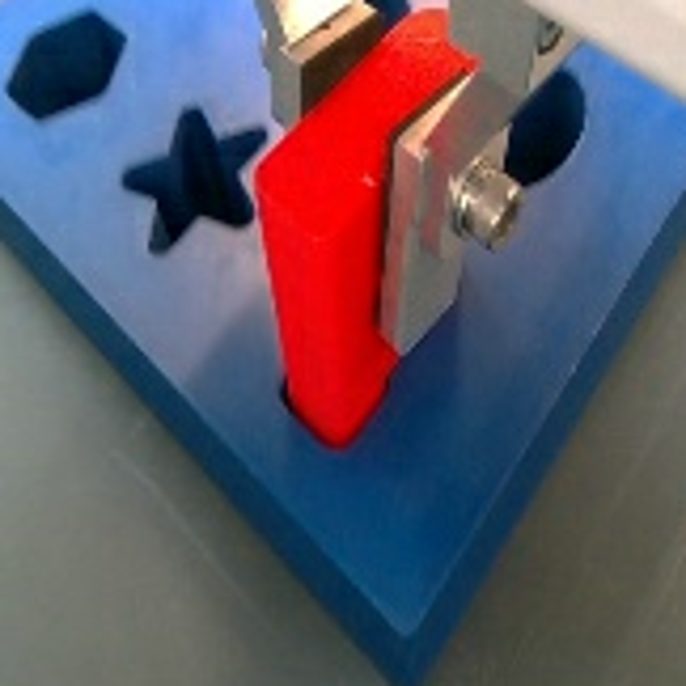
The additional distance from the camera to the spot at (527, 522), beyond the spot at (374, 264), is 62 millimeters.
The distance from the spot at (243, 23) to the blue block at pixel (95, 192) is 69 millimeters.
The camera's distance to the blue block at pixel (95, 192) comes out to 204 millimeters.
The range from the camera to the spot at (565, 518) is 197 millimeters.
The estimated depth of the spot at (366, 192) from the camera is 126 millimeters.
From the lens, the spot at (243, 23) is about 232 millimeters away.
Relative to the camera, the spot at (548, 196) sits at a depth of 187 millimeters.
